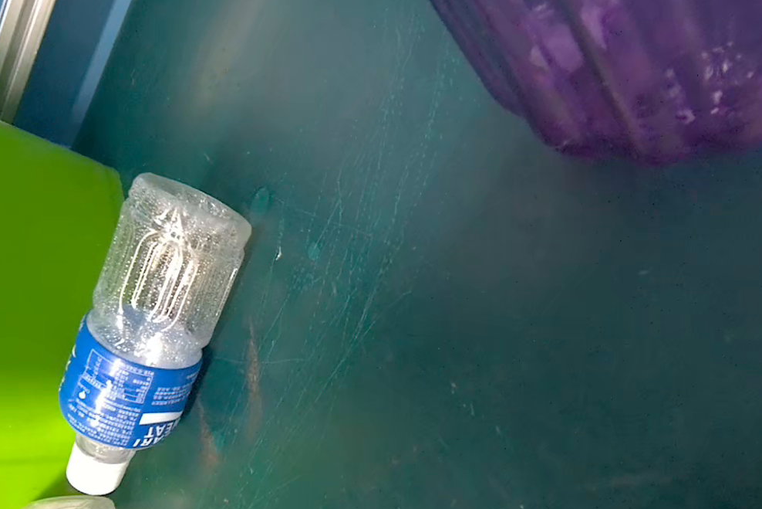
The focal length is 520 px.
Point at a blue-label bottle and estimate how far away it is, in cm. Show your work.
Pixel: (132, 391)
Edge pixels: (90, 493), (197, 191)
Apparent span = √((197 - 90)² + (493 - 191)²) = 320 px
Physical span ≈ 16.5 cm
Distance = focal length × physical span / apparent span = 520 × 16.5 / 320 = 26.8 cm
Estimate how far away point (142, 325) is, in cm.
24.8
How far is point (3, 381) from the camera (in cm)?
27.0
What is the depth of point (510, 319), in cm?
16.7
